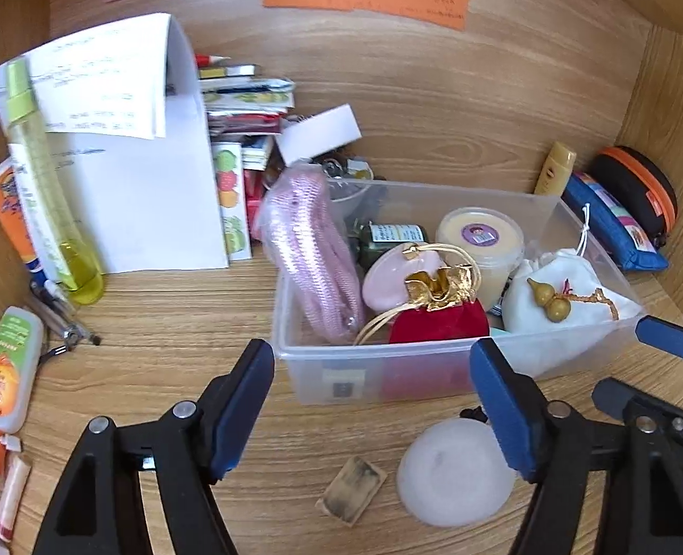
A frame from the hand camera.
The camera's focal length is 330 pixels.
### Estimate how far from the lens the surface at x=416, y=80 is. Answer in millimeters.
298 mm

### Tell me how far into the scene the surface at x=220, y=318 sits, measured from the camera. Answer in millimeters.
242 mm

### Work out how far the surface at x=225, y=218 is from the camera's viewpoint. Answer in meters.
0.256 m

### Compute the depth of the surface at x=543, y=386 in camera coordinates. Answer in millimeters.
208 mm

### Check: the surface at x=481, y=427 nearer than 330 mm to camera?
yes

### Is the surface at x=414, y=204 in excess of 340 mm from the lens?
no

